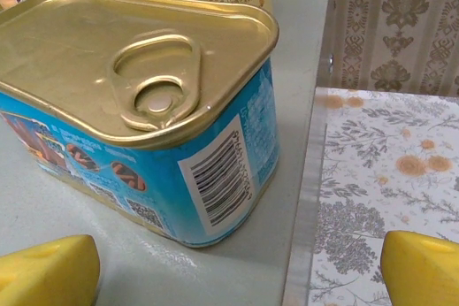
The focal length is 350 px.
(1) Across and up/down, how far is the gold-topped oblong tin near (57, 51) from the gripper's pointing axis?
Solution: 4.9 centimeters to the left; 4.9 centimeters up
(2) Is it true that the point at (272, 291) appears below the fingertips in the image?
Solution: yes
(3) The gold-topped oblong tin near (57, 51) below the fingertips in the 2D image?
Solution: no
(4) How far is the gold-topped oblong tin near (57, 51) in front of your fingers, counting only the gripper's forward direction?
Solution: around 2.2 centimeters
